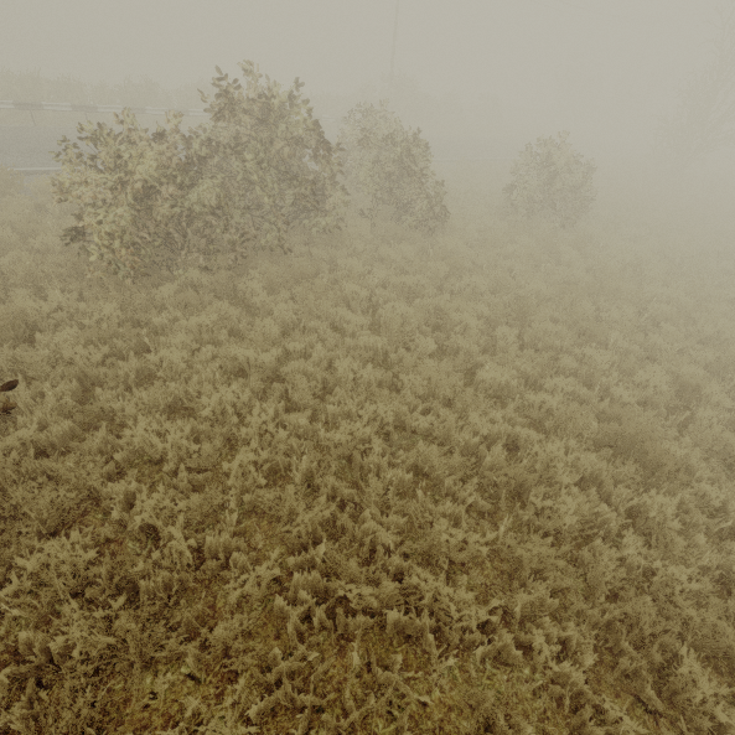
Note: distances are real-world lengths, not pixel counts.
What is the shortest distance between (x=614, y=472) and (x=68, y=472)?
21.5 ft

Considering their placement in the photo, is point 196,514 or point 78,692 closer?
point 78,692

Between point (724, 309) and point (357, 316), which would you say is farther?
point (724, 309)

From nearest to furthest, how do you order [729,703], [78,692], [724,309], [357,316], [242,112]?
1. [78,692]
2. [729,703]
3. [357,316]
4. [242,112]
5. [724,309]

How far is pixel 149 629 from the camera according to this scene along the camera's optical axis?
331 cm

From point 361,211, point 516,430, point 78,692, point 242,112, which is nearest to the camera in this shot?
point 78,692

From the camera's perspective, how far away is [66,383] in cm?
548

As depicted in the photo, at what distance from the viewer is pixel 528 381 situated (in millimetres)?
6923

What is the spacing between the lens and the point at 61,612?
3.68 metres

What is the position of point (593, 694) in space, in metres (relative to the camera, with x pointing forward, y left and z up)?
(3.28, -1.89, -2.73)

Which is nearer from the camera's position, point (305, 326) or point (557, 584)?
point (557, 584)

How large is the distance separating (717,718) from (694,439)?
4050 millimetres

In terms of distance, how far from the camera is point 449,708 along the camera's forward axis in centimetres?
338

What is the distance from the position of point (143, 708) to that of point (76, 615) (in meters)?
0.91

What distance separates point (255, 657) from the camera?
11.6 ft

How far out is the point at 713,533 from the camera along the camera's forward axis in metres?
4.89

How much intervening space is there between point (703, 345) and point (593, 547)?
24.1ft

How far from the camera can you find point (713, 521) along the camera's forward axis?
4868 mm

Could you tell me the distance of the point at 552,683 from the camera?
3.58 m

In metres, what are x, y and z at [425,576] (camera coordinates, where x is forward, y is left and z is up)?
(3.74, -0.55, -1.97)

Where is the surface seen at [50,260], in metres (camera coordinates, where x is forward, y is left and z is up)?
(8.12, 6.36, 2.15)

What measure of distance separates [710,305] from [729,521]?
7.33 metres
